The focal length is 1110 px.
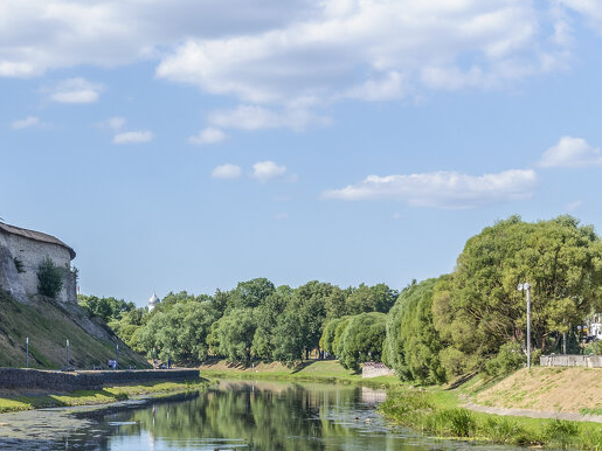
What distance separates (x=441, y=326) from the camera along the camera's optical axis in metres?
74.6

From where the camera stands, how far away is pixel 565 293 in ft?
232

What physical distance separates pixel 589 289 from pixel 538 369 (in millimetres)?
8980

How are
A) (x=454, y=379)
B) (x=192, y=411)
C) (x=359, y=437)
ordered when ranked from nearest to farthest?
(x=359, y=437)
(x=192, y=411)
(x=454, y=379)

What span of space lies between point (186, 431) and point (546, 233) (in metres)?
29.8

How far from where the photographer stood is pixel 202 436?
47751 mm

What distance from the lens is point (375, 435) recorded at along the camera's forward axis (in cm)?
4751

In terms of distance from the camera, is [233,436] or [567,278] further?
[567,278]

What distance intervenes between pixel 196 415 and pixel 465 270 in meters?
21.5

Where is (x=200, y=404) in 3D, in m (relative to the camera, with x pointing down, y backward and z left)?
(11.88, -74.13, 6.71)

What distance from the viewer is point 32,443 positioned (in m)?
38.8

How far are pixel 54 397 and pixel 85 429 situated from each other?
1889 cm

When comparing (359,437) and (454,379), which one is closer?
(359,437)

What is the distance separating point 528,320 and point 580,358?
4.50m

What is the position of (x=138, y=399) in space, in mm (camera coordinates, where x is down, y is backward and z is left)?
(12023, -76888, 11259)

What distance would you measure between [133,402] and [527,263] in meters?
26.6

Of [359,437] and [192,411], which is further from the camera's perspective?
[192,411]

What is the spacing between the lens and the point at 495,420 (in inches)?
1856

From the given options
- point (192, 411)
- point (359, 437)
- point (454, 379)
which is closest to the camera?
point (359, 437)

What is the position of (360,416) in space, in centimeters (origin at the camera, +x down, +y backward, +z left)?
(1018, -6094, -308)

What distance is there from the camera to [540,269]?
69.1 m

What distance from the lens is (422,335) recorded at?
8021 cm

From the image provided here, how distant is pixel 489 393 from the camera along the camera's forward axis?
64.3 metres
